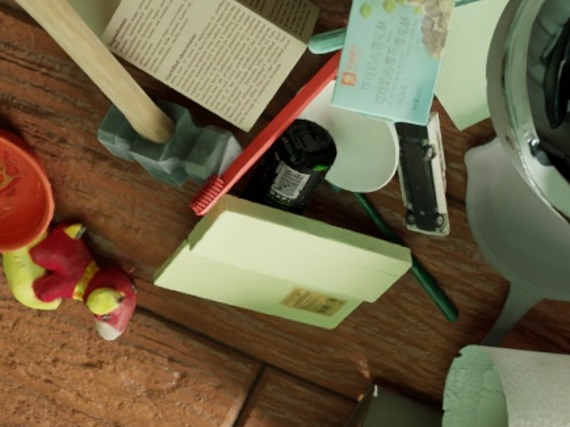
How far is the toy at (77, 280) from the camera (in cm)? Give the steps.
Edges: (1, 254), (134, 310)
Physical span ≈ 13.3 cm
Apparent span = √((134 − 1)² + (310 − 254)²) = 144 px
Focal length ≈ 1210 px
Depth = focal length × physical span / apparent span = 1210 × 13.3 / 144 = 111.8 cm
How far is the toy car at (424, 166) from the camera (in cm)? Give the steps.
Edges: (432, 111), (443, 236)
Physical span ≈ 10.4 cm
Apparent span = √((443 − 432)² + (236 − 111)²) = 125 px
Depth = focal length × physical span / apparent span = 1210 × 10.4 / 125 = 100.7 cm
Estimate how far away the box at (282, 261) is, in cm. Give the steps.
Edges: (182, 240), (384, 292)
Physical span ≈ 17.9 cm
Apparent span = √((384 − 182)² + (292 − 240)²) = 209 px
Depth = focal length × physical span / apparent span = 1210 × 17.9 / 209 = 103.6 cm
